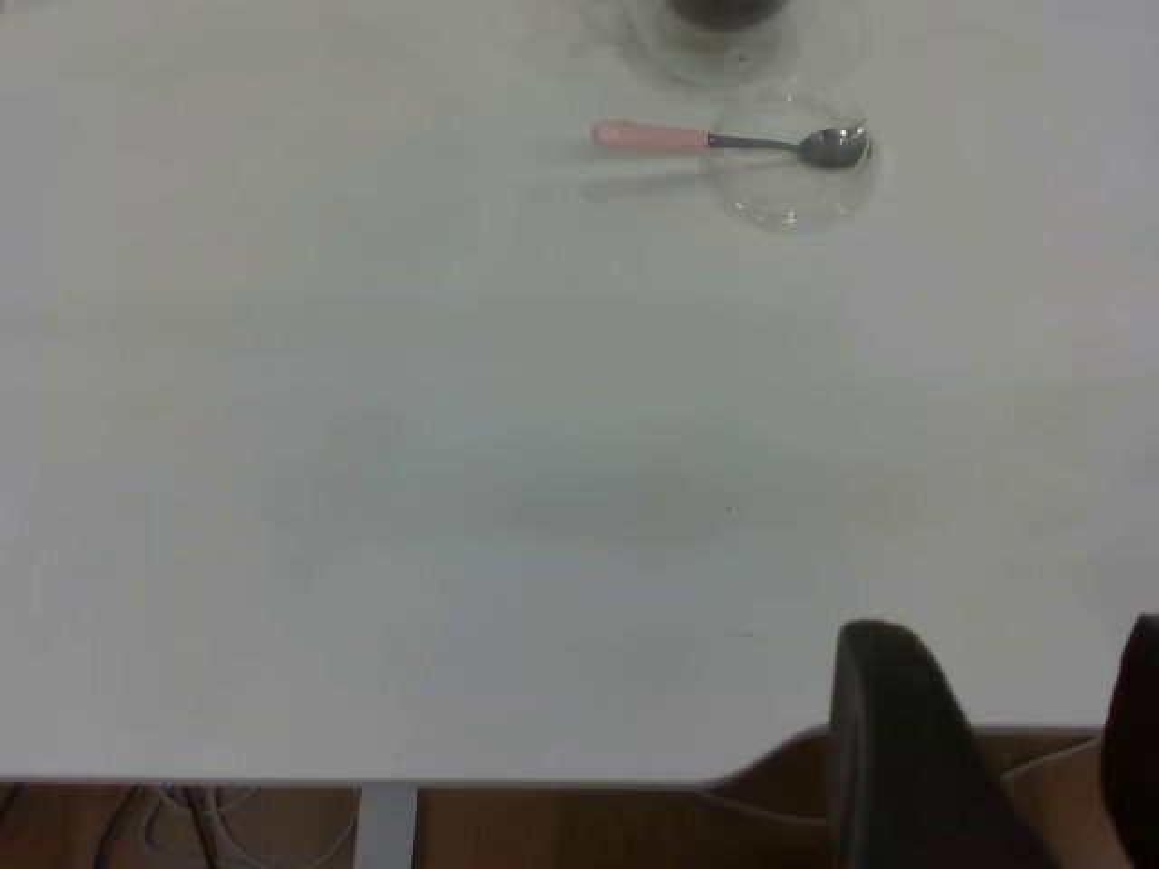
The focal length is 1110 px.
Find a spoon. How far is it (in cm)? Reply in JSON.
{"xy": [839, 145], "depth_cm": 57.4}
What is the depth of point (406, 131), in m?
0.588
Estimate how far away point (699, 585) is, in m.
0.481
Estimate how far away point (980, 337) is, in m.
0.528
